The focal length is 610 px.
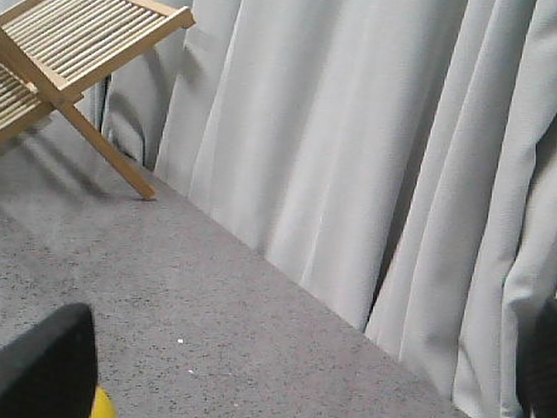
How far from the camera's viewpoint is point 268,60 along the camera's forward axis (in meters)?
0.76

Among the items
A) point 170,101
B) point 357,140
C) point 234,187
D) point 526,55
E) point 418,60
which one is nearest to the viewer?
point 526,55

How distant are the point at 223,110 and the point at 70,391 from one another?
75.6 centimetres

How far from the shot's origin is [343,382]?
1.860ft

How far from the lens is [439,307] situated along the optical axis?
578 mm

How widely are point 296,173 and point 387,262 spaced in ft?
0.59

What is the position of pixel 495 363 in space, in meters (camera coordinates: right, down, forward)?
(0.187, 0.134, 0.528)

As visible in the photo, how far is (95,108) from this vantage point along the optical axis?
1105 mm

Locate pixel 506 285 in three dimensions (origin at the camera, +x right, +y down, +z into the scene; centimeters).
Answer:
(18.7, 6.3, 49.7)

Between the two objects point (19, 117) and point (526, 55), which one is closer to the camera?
point (526, 55)

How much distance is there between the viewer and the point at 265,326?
0.63 meters

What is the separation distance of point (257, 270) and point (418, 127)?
266mm

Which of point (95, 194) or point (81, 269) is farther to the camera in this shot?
point (95, 194)

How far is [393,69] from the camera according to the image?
0.61m

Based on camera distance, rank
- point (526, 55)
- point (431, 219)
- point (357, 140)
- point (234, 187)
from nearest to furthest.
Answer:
point (526, 55) < point (431, 219) < point (357, 140) < point (234, 187)

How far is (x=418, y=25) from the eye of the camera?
0.59 m

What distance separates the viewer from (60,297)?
23.74 inches

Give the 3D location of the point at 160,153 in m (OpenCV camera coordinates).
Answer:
(-0.184, -0.088, 0.976)

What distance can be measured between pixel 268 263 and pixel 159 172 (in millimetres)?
295

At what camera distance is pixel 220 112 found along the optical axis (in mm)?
834

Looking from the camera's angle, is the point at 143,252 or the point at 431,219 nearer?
the point at 431,219

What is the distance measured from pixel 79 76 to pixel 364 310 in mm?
448

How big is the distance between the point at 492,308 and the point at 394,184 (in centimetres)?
17.2
